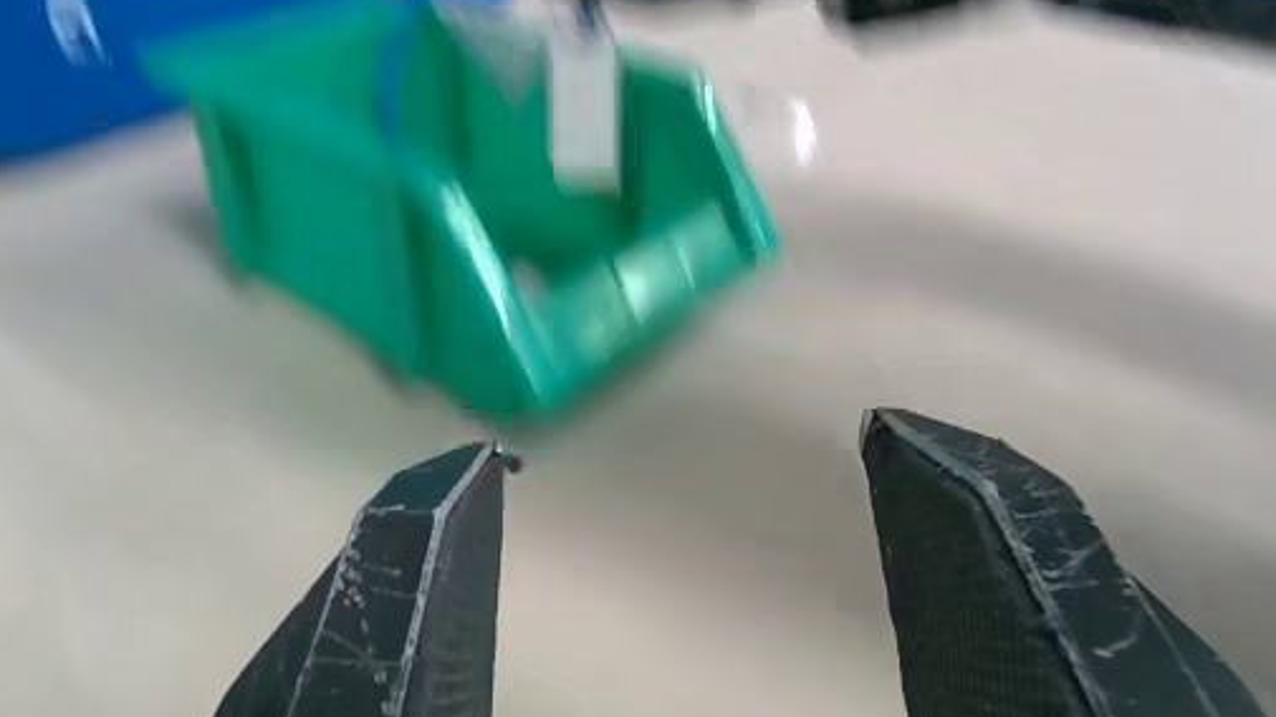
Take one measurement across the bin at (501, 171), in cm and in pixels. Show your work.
Real size ~ 15.8 cm
Edge pixels: (255, 277), (708, 84)
Size in the image = sqrt((708 - 255)**2 + (277 - 84)**2) = 492 px
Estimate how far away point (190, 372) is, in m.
0.296
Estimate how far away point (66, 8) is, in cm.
37.1
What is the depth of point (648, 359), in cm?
31.1
